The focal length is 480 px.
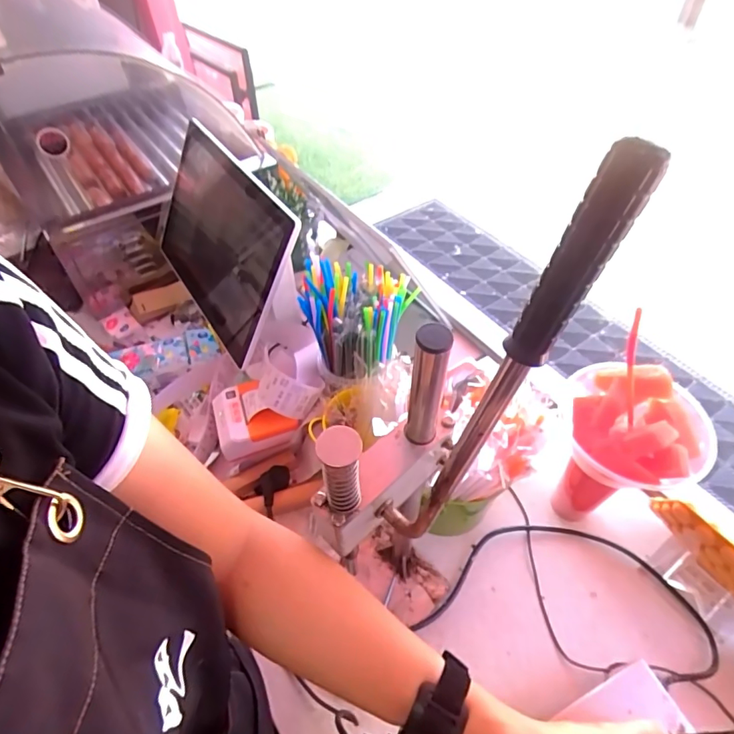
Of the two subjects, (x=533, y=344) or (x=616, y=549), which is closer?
(x=533, y=344)

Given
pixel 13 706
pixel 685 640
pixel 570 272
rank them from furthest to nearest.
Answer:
pixel 685 640 > pixel 570 272 > pixel 13 706

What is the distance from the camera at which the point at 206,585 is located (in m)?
0.317

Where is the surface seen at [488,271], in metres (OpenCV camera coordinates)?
(0.611, -0.483, 2.442)

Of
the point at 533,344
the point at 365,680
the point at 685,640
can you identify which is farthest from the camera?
the point at 685,640

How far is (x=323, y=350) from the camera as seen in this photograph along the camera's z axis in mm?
702

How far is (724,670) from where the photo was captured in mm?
607

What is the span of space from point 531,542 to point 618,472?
218 mm

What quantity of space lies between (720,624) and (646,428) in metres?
0.316

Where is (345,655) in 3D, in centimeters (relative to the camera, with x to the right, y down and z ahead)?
(-1.5, 20.5, 34.5)

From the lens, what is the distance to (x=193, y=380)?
2.777 ft

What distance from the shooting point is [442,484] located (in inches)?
13.24

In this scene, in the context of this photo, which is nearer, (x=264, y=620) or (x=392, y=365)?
(x=264, y=620)

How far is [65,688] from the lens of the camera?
0.188 metres

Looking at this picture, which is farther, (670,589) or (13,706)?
(670,589)

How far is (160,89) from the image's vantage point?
1.173 meters

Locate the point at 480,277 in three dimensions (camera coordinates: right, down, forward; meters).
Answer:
(0.573, -0.452, 2.438)

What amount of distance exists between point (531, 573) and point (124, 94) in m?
1.365

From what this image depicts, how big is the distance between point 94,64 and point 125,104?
13.6 centimetres

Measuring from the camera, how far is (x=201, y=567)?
12.15 inches

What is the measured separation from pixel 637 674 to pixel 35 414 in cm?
58.9

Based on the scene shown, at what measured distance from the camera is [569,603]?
0.627 meters

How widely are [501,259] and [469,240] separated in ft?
0.676
